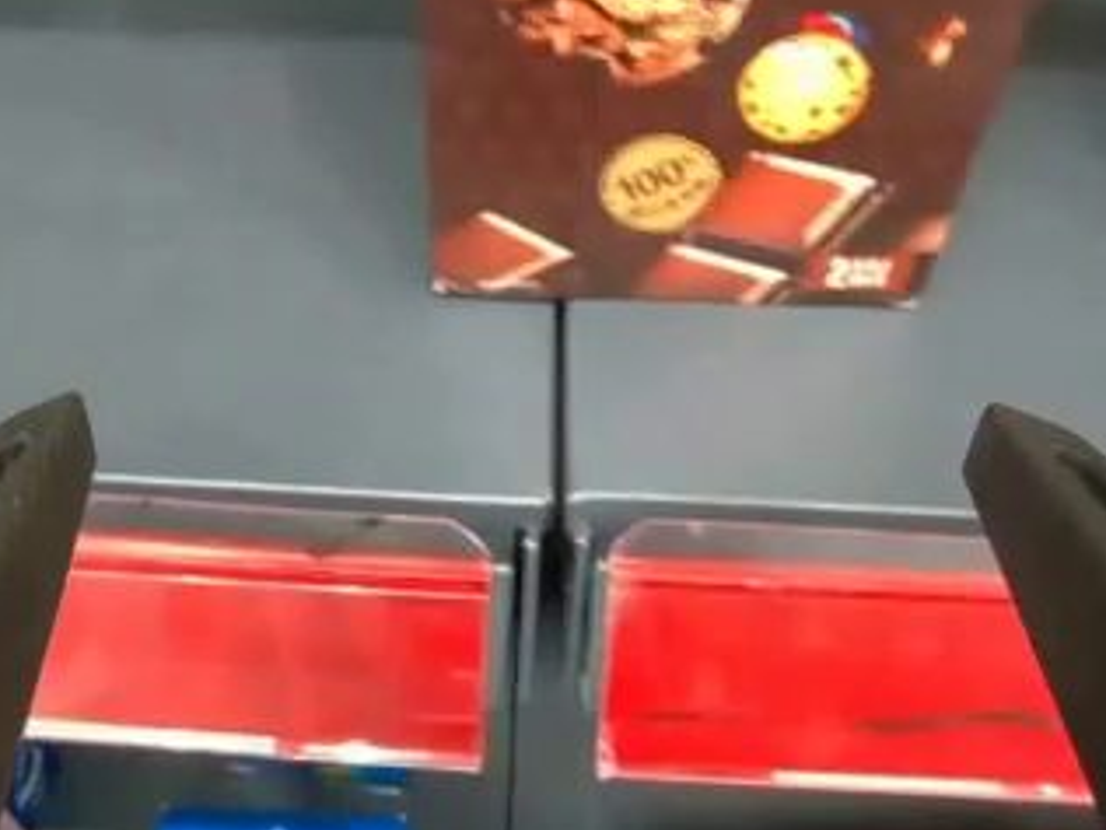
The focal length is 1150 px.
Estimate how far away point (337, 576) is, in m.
0.185
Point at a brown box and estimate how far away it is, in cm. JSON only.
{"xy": [729, 12], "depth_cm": 16.9}
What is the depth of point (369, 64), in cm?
26.5
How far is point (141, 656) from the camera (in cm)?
19.5
